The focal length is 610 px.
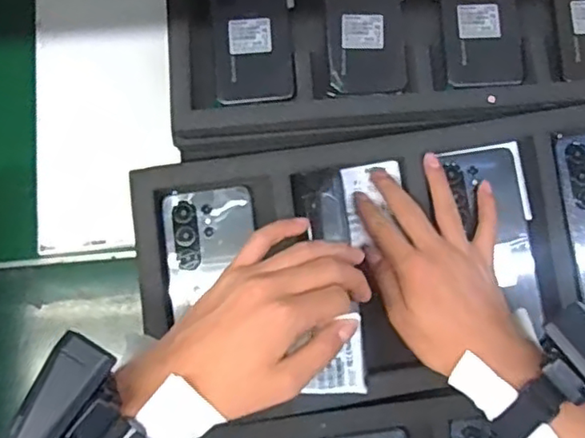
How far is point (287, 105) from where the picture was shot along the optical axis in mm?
583

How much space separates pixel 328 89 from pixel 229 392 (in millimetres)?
307

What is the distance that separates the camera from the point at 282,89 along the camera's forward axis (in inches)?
23.12

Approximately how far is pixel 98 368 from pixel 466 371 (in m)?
0.250

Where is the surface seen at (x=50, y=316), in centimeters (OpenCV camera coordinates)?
(-25.8, 10.2, 69.4)

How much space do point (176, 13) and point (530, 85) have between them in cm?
35.4

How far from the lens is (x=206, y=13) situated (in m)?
0.596

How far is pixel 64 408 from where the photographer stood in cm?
36.4

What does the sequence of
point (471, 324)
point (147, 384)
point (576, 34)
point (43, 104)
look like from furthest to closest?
point (43, 104)
point (576, 34)
point (471, 324)
point (147, 384)

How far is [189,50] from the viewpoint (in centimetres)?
59.0

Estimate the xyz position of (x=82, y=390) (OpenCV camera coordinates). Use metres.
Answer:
(-0.118, 0.096, 0.368)

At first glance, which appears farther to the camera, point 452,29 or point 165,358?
point 452,29

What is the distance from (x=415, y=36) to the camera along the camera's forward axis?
1.911 feet

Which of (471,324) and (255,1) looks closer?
(471,324)

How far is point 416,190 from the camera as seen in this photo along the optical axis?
0.520 m

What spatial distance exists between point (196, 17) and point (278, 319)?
34.2cm

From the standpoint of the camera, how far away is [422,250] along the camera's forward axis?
0.484 metres

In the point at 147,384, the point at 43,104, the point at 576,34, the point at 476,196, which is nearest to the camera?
the point at 147,384

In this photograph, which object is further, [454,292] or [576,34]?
[576,34]

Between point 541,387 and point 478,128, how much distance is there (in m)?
0.229

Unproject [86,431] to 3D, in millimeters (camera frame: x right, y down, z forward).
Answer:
(-114, 118, 367)

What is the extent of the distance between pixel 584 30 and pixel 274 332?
0.436m

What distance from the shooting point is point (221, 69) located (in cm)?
59.0
